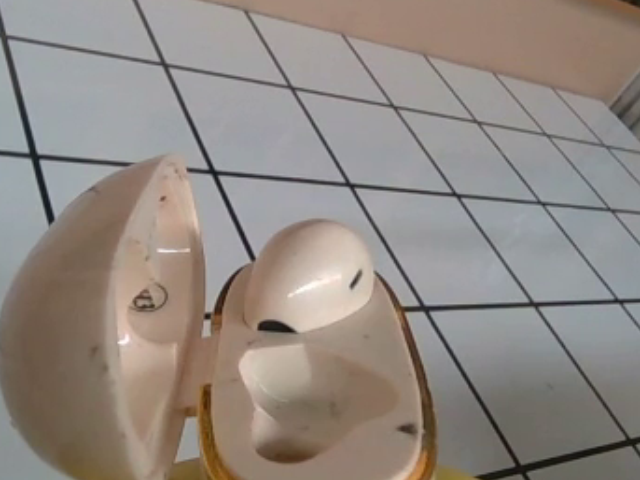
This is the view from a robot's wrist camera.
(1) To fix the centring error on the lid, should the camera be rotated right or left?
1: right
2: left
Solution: 2
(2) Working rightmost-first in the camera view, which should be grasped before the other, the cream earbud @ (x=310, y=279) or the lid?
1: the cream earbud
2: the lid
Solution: 1
